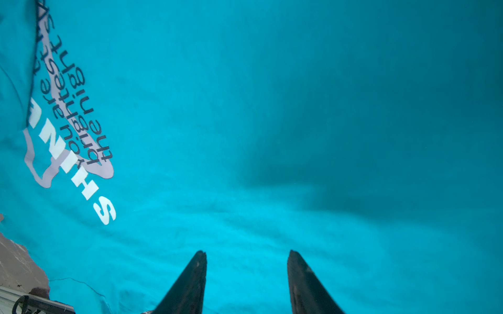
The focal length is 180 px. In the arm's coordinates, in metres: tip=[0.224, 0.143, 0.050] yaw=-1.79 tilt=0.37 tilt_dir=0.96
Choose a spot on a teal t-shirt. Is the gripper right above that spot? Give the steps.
Teal t-shirt: pixel (245, 131)
Going straight down, the gripper lands at: (262, 212)
Gap right in the picture ~ -0.013 m
Gap up in the picture ~ 0.057 m
Picture right, in the arm's axes = (cos(yaw), sin(yaw)) = (cos(-1.79), sin(-1.79)) = (-0.217, -0.976)
Picture up, in the arm's axes = (-sin(yaw), cos(yaw)) = (0.976, -0.217)
Move = gap right * picture right + gap up * picture up = -0.013 * (-0.217, -0.976) + 0.057 * (0.976, -0.217) = (0.058, 0.000) m
New position = tip + move = (0.224, 0.143) + (0.058, 0.000) = (0.282, 0.143) m
Length of the move = sqrt(0.058**2 + 0.000**2) = 0.058 m
Lined up (within 0.02 m)? 0.058 >= 0.02, so no
